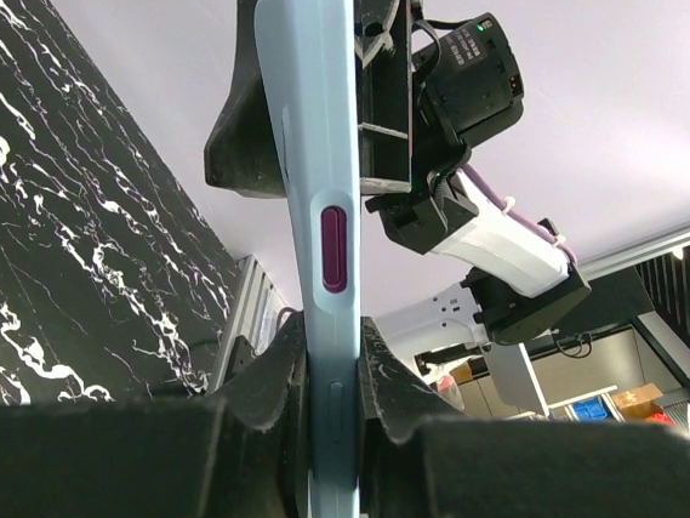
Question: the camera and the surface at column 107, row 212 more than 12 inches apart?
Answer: yes

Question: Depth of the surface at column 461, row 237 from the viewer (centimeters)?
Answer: It's about 39.5 centimeters away.

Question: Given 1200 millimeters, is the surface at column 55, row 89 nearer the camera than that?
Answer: yes

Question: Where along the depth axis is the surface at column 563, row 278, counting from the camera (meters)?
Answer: Maybe 0.482 meters.

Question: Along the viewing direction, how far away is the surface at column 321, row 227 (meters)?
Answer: I'd estimate 0.103 meters.

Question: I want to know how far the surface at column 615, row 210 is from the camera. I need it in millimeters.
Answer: The camera is 858 millimeters from the surface at column 615, row 210.

